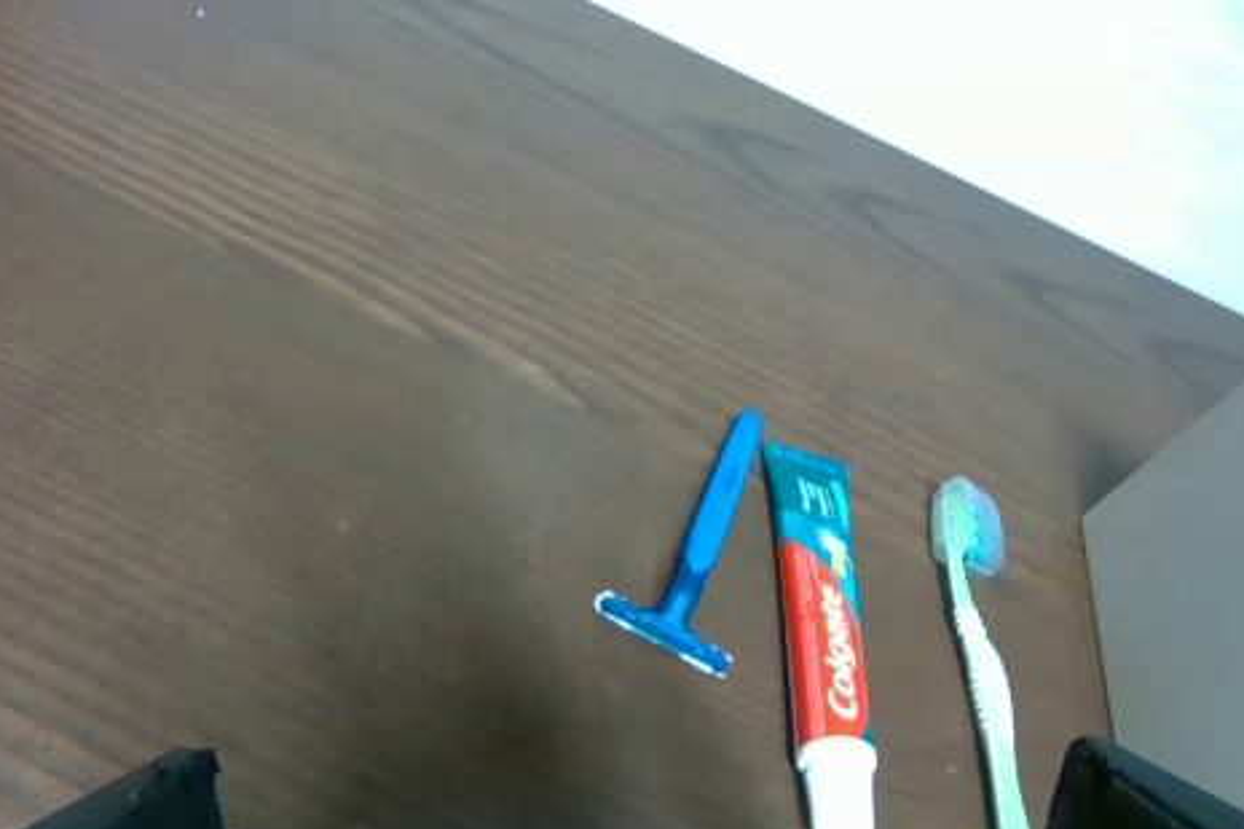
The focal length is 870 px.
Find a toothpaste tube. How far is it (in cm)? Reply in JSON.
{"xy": [808, 478], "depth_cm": 31.9}
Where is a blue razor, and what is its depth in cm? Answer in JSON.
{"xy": [658, 626], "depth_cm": 26.1}
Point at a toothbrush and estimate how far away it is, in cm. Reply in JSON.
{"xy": [969, 545], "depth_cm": 32.2}
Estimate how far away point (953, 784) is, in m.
0.267
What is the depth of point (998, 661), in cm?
29.8
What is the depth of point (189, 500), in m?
0.241
